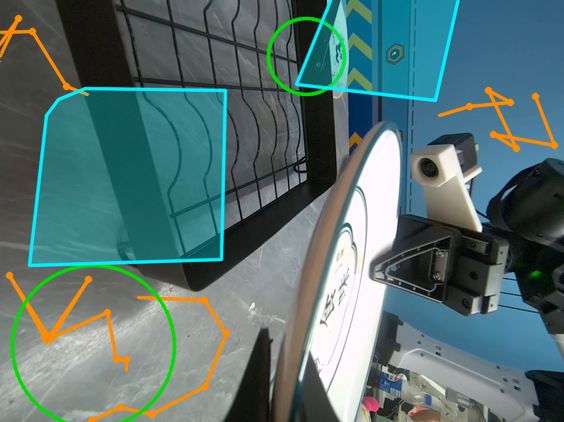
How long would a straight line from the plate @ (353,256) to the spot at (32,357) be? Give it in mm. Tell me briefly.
Approximately 202mm.
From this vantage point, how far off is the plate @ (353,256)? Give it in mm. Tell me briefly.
Close to 164mm.
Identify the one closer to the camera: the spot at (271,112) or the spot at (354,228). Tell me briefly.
It looks like the spot at (354,228) is nearer.
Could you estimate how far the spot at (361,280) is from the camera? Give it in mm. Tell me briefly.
Approximately 194mm.
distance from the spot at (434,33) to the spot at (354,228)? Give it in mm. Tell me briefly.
Best guess: 661mm.
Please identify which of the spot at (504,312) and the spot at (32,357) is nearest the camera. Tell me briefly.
Looks like the spot at (32,357).
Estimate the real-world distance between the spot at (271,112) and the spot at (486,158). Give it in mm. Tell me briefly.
approx 562mm
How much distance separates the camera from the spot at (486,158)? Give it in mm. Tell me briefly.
567mm or so.
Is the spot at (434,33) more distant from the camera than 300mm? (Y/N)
Y.
